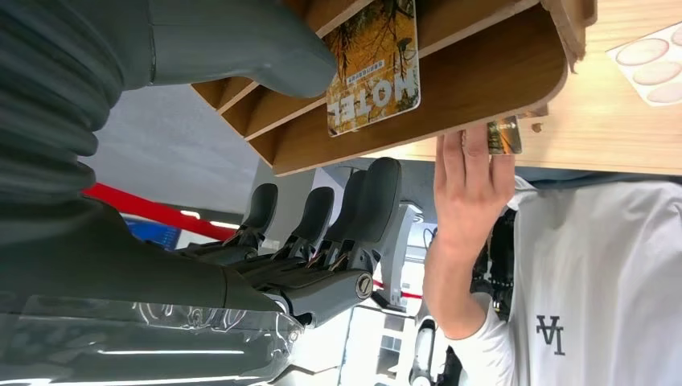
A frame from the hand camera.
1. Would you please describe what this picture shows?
A sideways view shows a dark robotic gripper near a wooden rack holding a card, while a person in a white shirt rests a hand on the wooden table by another card, with more robotic equipment in the background.
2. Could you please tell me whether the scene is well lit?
Yes, the scene is brightly lit, with some very bright areas in the background.
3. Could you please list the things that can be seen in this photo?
There is a dark gripper, a wooden rack, cards, a person's hand and white shirt, a wooden table, a sheet with round shapes, and black and grey robotic equipment.
4. Camera-to-holder at x=482, y=72 range? Answer in centimeters.
13.5
